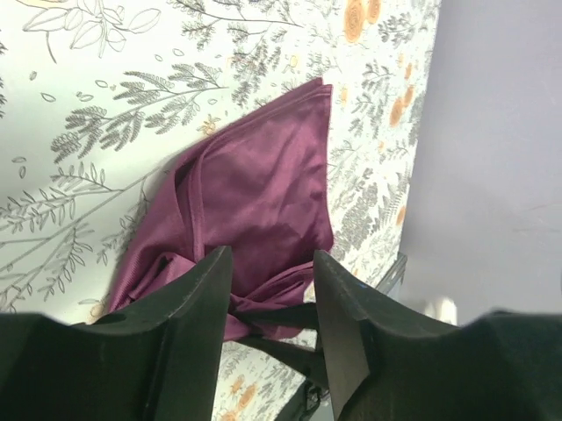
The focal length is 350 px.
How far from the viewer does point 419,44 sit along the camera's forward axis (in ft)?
1.497

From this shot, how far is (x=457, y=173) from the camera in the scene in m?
0.606

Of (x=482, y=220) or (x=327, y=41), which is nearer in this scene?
(x=327, y=41)

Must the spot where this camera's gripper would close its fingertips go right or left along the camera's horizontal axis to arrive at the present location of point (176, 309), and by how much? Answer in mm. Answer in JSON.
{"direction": "left", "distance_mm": 22}

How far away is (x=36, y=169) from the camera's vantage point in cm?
15.3

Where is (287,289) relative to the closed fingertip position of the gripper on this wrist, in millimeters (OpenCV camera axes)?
(15, 57, 191)

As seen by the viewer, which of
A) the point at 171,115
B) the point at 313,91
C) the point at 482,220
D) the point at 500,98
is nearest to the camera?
the point at 171,115

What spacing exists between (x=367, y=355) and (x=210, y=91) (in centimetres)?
19.0

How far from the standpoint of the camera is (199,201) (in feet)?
0.758

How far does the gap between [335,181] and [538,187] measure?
0.380m

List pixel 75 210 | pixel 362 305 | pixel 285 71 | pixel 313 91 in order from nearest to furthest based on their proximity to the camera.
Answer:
1. pixel 362 305
2. pixel 75 210
3. pixel 285 71
4. pixel 313 91

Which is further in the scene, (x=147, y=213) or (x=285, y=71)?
(x=285, y=71)

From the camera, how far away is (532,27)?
0.456 metres

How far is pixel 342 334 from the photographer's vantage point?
0.304ft

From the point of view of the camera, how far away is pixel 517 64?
1.584 feet

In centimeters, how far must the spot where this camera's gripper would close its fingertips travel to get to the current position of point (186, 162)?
9.8

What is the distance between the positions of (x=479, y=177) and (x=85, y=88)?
0.614 meters

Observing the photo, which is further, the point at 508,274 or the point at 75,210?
the point at 508,274

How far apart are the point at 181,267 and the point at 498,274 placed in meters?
0.653

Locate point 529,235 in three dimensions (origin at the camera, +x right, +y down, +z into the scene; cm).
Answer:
(43.5, 3.7, 58.0)

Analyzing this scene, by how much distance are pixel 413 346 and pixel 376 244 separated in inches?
22.12

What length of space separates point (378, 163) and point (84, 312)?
1.303 feet

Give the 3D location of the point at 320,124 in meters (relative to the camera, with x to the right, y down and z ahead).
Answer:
(0.044, -0.083, 0.320)

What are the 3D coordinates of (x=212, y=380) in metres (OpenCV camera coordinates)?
(-0.021, 0.057, 0.117)

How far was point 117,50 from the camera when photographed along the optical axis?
0.538ft

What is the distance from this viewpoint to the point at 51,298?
0.177 metres

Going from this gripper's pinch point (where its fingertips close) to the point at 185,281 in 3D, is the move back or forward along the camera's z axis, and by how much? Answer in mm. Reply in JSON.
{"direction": "back", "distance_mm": 47}
